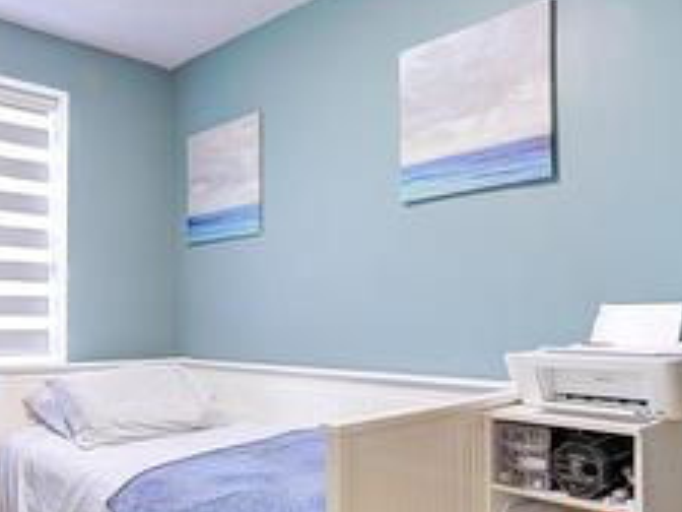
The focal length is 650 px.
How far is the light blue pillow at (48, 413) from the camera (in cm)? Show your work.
Endpoints: (43, 383), (71, 439)
True span ≈ 27.9 cm
Span in pixels = √((71 - 43)² + (439 - 383)²) = 63 px
Distance from the camera = focal length × true span / span in pixels = 650 × 27.9 / 63 = 287.9 cm
